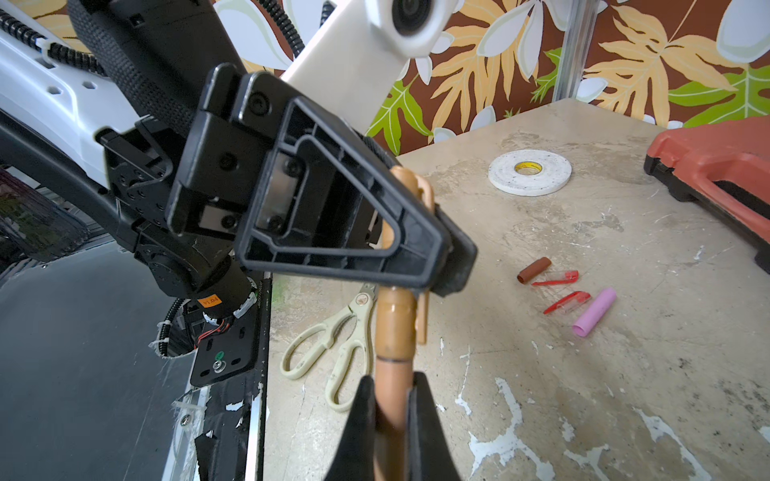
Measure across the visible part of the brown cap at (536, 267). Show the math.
Physical span ≈ 4.5 cm
Edge pixels: (518, 280), (549, 259)
Span in the image = √((549 - 518)² + (280 - 259)²) = 37 px
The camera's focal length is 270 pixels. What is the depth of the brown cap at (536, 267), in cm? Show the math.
Distance from the camera = focal length · physical span / span in the image = 270 · 4.5 / 37 = 32.8 cm
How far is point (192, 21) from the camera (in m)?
0.139
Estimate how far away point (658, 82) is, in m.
0.497
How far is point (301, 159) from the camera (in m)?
0.102
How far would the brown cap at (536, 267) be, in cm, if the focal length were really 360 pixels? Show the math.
Distance from the camera = focal length · physical span / span in the image = 360 · 4.5 / 37 = 43.8 cm
